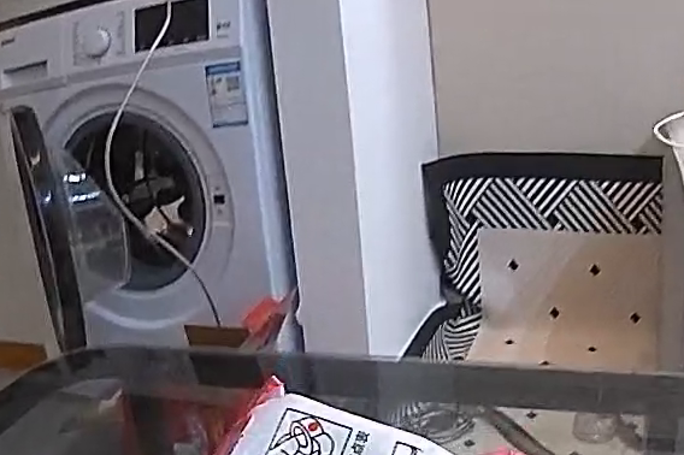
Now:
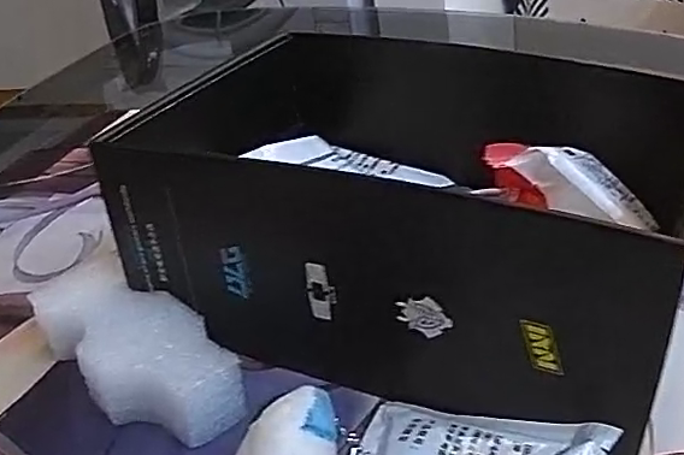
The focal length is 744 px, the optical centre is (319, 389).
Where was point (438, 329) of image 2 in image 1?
out of view
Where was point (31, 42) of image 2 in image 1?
out of view
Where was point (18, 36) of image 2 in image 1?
out of view
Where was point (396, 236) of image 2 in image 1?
out of view
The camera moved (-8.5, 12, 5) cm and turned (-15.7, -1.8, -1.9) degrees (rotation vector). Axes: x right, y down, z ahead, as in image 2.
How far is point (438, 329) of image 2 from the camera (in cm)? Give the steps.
In image 1: out of view, so can't triangulate
Estimated depth: about 19.6 cm
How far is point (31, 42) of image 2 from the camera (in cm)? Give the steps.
In image 1: out of view, so can't triangulate
Estimated depth: about 163.1 cm
